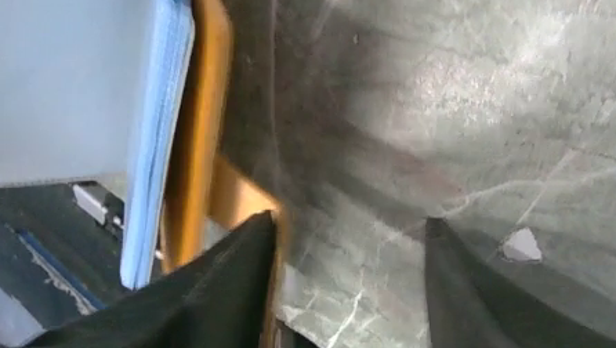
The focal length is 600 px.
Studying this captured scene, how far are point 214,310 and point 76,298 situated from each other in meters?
0.261

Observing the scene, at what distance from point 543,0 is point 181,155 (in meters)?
0.097

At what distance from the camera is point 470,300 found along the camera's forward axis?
0.089m

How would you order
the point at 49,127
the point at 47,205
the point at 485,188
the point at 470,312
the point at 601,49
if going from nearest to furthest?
the point at 470,312, the point at 601,49, the point at 485,188, the point at 49,127, the point at 47,205

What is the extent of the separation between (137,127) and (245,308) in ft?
0.229

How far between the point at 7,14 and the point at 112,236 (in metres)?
0.154

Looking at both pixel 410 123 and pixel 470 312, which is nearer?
pixel 470 312

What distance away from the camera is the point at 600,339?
74 mm

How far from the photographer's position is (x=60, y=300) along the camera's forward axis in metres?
0.349

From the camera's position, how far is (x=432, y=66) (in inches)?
5.74

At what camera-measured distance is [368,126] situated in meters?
0.166

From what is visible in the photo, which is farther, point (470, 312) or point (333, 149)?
point (333, 149)

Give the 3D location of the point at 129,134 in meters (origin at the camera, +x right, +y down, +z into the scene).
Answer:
(-0.050, -0.011, 0.174)

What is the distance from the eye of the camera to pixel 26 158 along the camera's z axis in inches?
6.71

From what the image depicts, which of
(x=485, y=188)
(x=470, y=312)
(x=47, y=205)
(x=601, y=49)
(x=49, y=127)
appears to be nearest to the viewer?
(x=470, y=312)

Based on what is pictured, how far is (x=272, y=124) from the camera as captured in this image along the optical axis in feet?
0.636

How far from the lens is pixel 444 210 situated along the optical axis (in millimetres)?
156

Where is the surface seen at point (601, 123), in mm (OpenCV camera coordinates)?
(62, -11, 121)

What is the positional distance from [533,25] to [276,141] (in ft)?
0.308

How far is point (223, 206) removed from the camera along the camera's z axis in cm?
16.8

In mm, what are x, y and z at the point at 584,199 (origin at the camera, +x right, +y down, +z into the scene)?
(61, 6, 128)

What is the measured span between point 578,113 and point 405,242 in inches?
2.47

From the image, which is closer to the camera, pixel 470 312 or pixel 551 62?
pixel 470 312
